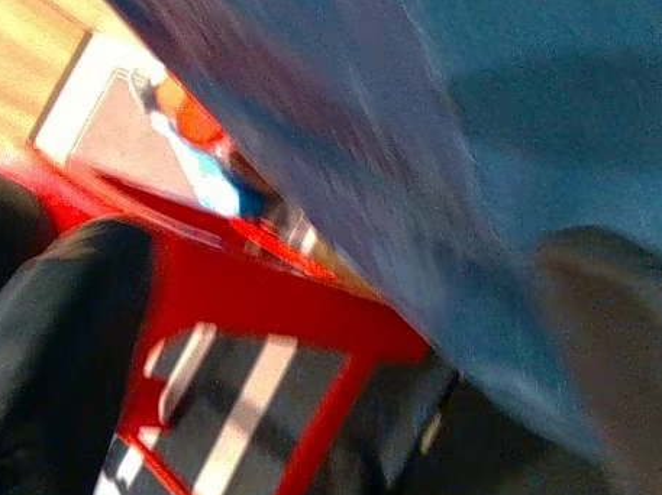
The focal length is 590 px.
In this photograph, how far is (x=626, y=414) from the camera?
8.0 centimetres

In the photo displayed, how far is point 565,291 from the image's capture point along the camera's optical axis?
0.091 metres

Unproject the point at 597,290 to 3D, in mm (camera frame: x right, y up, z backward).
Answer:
(37, -6, -82)

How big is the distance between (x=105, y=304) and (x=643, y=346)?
6.7 cm

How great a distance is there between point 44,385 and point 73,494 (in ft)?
0.048

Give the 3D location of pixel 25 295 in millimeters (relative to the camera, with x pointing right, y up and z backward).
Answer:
(-36, -6, -68)

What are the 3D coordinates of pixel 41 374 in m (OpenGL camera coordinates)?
(-0.030, -0.013, -0.060)

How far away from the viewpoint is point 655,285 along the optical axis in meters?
0.073

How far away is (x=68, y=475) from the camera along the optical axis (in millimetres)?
65

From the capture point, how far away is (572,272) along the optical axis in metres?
0.088

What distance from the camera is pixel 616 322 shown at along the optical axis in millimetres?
79

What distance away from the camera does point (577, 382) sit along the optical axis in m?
0.094

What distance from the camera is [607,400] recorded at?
85 mm

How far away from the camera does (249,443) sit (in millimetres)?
880
